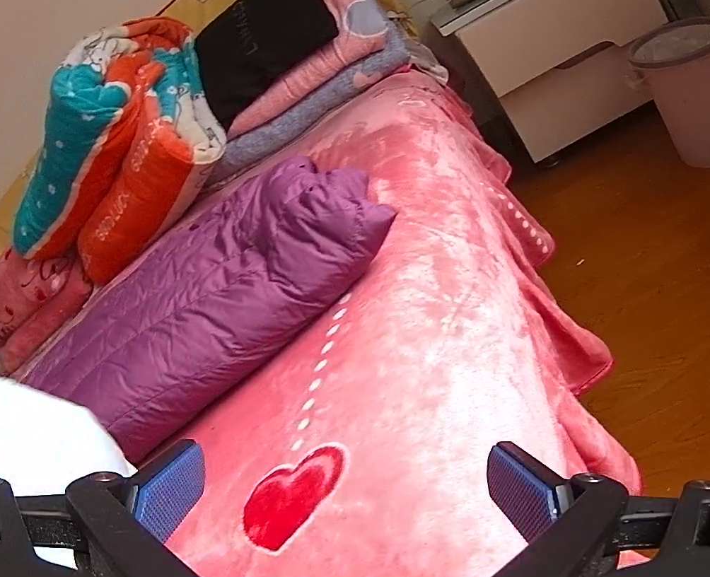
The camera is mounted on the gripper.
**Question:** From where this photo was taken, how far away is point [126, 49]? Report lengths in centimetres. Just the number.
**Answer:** 114.1

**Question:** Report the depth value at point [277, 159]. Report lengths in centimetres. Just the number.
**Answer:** 113.9

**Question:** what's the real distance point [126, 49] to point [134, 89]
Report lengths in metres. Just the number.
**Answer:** 0.161

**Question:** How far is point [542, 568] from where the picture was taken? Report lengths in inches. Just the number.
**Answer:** 2.4

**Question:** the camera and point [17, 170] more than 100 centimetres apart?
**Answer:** Yes

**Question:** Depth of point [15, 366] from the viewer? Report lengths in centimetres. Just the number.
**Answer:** 160.5

